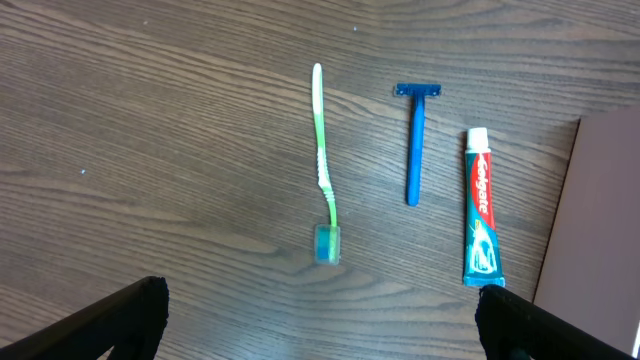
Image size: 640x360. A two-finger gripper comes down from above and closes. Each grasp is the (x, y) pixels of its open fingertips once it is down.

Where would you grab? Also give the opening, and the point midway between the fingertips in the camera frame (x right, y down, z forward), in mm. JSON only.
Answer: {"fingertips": [[397, 144], [431, 146]], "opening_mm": 32, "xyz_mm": [88, -33, 306]}

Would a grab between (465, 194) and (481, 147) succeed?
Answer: No

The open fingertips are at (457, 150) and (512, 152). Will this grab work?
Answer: No

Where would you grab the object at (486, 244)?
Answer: [[452, 210], [498, 204]]

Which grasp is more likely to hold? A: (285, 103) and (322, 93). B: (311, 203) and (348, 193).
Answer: B

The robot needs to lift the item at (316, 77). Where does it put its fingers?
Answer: [[301, 182], [348, 177]]

